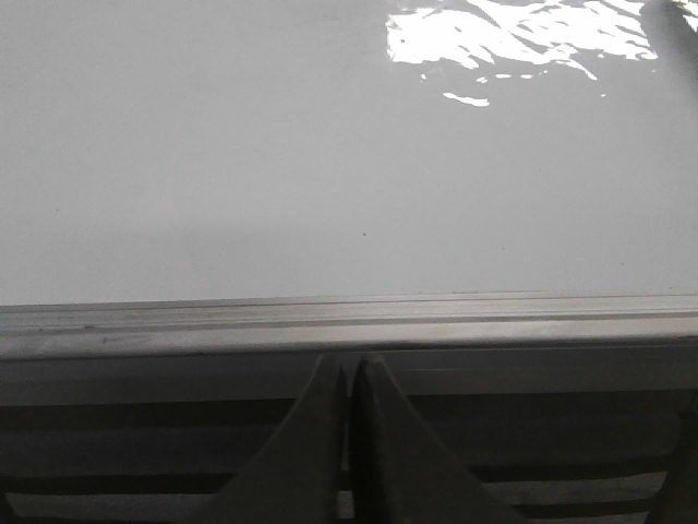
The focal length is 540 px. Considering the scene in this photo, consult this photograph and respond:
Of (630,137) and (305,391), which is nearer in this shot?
(305,391)

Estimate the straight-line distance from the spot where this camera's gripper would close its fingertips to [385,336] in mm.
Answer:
79

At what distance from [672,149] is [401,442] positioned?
0.614 feet

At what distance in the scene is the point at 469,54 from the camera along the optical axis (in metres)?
0.215

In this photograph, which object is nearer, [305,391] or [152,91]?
[305,391]

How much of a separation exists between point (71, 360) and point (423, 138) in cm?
15.0

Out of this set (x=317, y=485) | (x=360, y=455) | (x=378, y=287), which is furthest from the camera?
(x=378, y=287)

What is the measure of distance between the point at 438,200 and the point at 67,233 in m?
0.144

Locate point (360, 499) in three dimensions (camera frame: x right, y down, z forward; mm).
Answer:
(2, 43, 91)

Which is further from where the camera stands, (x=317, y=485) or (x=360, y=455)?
(x=360, y=455)

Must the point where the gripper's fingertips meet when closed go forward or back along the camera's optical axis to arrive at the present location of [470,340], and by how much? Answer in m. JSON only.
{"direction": "forward", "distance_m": 0.078}

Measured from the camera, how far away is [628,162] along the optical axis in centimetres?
21.0

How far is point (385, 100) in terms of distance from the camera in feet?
0.699

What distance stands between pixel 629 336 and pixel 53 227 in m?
0.219

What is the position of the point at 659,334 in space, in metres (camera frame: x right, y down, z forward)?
(0.112, 0.034, 0.196)

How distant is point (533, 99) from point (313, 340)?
0.126m

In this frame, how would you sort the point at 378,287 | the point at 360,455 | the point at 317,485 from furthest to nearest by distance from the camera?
1. the point at 378,287
2. the point at 360,455
3. the point at 317,485

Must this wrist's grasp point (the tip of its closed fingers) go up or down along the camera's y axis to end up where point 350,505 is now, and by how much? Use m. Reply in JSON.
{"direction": "down", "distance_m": 0.037}

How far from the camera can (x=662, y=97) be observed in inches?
8.35

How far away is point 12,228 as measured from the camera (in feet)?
0.687

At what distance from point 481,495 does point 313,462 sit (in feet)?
0.073

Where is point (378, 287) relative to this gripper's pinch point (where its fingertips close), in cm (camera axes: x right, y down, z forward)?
(1.2, -1.5, 9.0)

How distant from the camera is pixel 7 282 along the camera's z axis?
0.681ft

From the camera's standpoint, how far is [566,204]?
20.9 centimetres

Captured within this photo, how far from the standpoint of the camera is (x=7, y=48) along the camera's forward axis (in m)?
0.216

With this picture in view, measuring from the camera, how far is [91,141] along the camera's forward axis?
0.212 m

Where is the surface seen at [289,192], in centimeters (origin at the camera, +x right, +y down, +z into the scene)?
(-2.4, -1.9, 21.0)
